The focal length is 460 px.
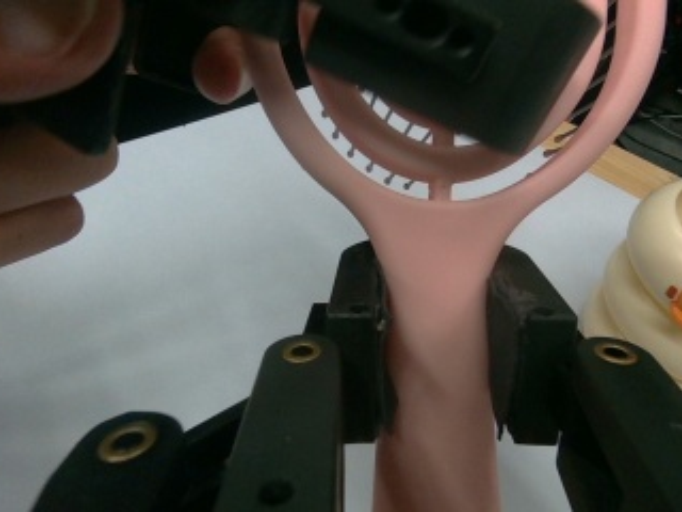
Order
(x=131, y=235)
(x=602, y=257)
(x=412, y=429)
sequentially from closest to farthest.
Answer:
1. (x=412, y=429)
2. (x=602, y=257)
3. (x=131, y=235)

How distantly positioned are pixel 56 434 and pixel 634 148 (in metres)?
1.818

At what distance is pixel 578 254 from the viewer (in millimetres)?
315

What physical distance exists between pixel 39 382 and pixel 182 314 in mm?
77

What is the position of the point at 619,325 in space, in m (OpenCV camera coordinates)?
(0.140, 0.035, 0.221)

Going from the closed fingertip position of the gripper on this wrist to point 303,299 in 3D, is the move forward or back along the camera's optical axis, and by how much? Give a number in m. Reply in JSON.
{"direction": "forward", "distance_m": 0.183}

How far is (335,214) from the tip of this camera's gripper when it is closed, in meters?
0.245

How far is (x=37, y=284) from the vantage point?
310 millimetres

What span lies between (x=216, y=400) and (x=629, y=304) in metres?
0.214

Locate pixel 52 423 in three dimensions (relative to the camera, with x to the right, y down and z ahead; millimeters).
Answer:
(-143, 83, 244)

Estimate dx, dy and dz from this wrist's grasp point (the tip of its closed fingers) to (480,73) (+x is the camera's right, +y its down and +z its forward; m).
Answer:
(-0.002, -0.029, -0.054)

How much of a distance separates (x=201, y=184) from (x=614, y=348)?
35.5 cm

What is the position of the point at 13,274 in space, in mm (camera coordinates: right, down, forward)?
(-209, 12, 317)

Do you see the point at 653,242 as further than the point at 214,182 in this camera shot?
No

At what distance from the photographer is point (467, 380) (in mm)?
78

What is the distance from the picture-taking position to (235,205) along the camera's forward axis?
1.184 feet

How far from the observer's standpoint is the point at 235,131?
0.437m

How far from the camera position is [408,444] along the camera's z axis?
0.078 meters

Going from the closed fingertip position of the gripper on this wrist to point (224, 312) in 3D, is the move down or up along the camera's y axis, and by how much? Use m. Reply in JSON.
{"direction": "down", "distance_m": 0.028}

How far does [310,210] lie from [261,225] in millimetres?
38

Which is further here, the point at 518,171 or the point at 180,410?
the point at 518,171

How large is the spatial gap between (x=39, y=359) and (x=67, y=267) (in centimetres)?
7.1

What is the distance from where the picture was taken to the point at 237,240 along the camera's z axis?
1.097 feet

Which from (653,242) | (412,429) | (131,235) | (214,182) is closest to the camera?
(412,429)

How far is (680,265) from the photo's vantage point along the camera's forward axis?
0.593 feet

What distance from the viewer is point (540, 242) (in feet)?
1.065
